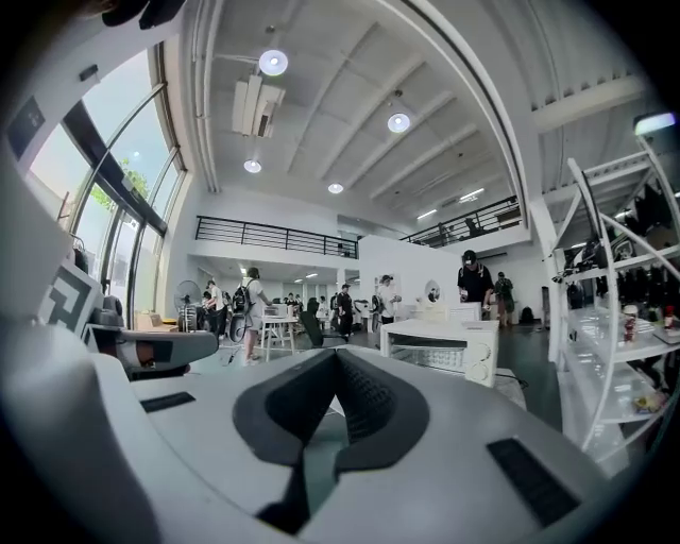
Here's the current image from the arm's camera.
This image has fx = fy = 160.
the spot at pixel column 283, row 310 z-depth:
294 cm
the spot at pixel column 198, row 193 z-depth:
380 cm
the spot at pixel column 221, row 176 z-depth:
448 cm
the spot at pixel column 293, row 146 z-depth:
407 cm
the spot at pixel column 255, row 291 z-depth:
234 cm
